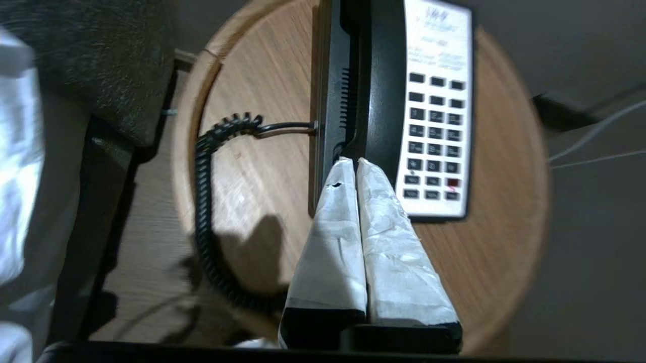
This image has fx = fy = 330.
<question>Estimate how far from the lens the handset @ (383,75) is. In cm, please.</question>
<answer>25.5 centimeters</answer>
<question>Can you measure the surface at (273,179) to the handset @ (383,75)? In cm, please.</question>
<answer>12.9 centimeters</answer>
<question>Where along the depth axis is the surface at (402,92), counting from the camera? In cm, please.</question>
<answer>26.2 centimeters</answer>
